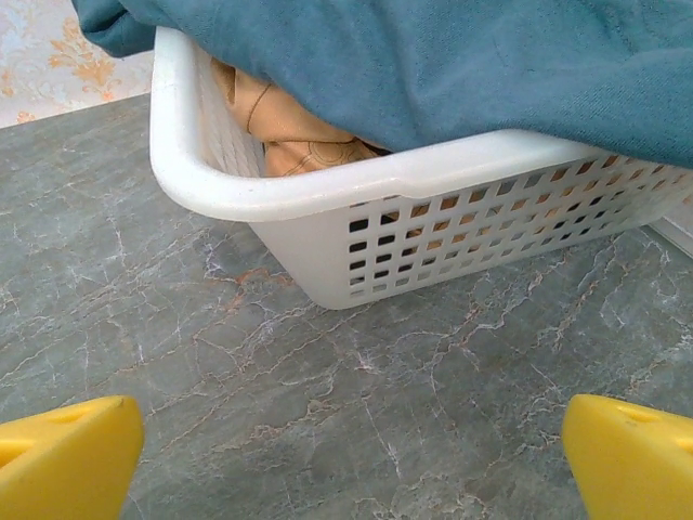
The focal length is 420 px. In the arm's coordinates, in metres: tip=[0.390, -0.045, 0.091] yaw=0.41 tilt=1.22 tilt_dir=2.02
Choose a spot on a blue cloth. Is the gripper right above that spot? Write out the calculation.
Blue cloth: pixel (405, 75)
Going straight down, the gripper lands at: (373, 505)
Error right in the picture ≈ 0.021 m
Error up in the picture ≈ 0.098 m
Picture right, in the arm's axes = (cos(yaw), sin(yaw)) = (cos(0.41), sin(0.41)) = (0.917, 0.399)
Picture up, in the arm's axes = (-sin(yaw), cos(yaw)) = (-0.399, 0.917)
Move = error right × picture right + error up × picture up = 0.021 × (0.917, 0.399) + 0.098 × (-0.399, 0.917) = (-0.020, 0.098) m
Target = tip + move = (0.390, -0.045) + (-0.020, 0.098) = (0.370, 0.053) m
Length of the move = √((-0.020)² + 0.098²) = 0.100 m
Lined up (within 0.02 m)? 0.100 ≥ 0.02, so no
